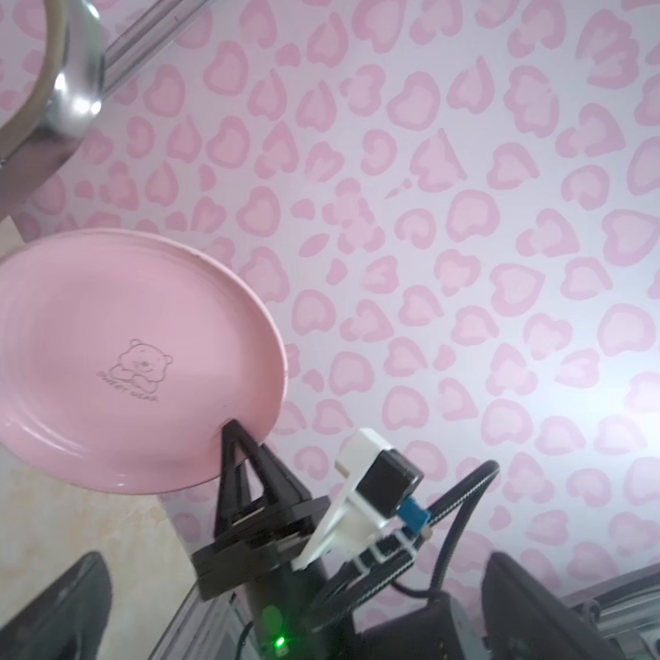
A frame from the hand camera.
### How much farther forward along the gripper's axis is the pink plate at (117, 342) than the fingertips?
A. 172 mm B. 113 mm
A

### Camera view: the pink plate left or right of the gripper?
A. left B. right
A

